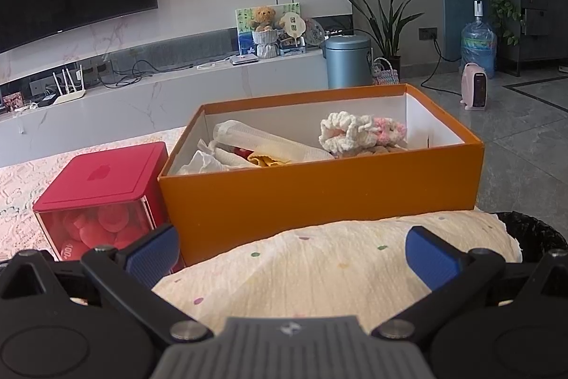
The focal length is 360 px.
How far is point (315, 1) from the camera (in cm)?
198.7
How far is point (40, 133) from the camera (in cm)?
157.2
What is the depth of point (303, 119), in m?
0.469
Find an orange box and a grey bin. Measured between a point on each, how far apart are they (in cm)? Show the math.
Orange box: at (213, 212), depth ~ 28.2 cm
Grey bin: at (347, 54), depth ~ 169.7 cm
Offset in the image plane ~ 59.1 cm
Depth offset = 169.7 - 28.2 = 141.5 cm
Distance = sqrt(offset in the image plane**2 + depth offset**2) = sqrt(59.1**2 + 141.5**2) = 153.3 cm
